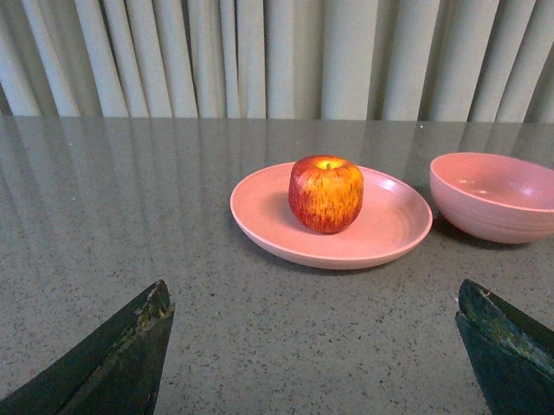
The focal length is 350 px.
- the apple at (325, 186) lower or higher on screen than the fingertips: higher
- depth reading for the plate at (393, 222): 34.9 centimetres
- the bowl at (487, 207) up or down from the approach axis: down
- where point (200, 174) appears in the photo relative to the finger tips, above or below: above
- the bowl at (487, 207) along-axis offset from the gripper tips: 17.0 centimetres
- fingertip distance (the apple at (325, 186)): 20.1 centimetres
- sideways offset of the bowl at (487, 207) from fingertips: right by 16.6 centimetres
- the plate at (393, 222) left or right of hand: right
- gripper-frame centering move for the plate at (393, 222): right by 11.0 centimetres and down by 11.4 centimetres
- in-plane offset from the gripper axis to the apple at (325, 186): right by 3.3 centimetres and down by 5.9 centimetres
